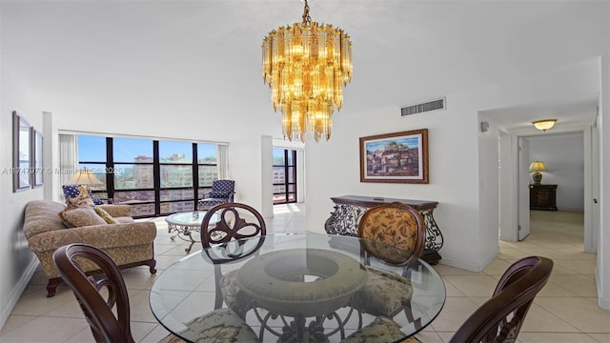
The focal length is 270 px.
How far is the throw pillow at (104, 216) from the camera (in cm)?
339.3
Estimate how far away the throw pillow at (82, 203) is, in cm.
348.0
